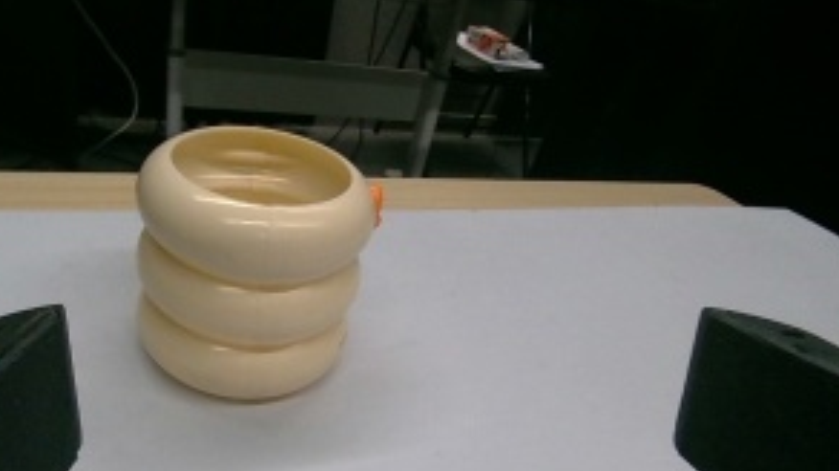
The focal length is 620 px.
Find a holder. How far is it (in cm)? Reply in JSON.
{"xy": [251, 259], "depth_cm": 23.7}
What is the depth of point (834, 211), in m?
1.06
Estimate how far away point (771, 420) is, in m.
0.08
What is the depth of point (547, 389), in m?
0.34
